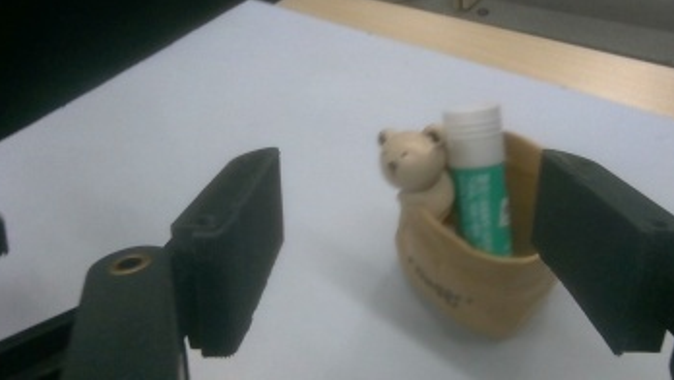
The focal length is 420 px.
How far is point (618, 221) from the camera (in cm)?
7.2
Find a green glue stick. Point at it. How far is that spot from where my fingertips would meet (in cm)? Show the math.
Where the fingertips would meet: at (402, 172), depth ≈ 11.2 cm
Green glue stick: at (477, 159), depth ≈ 18.0 cm
Forward = object depth − fingertip depth = 18.0 − 11.2 = 6.8 cm
Right of the fingertips ≈ 3.7 cm
Down from the fingertips ≈ -0.1 cm
Distance = √(forward² + right² + down²) = √(6.8² + 3.7² + (-0.1)²) = 7.7 cm
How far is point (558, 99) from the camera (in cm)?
33.1
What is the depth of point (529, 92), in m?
0.342
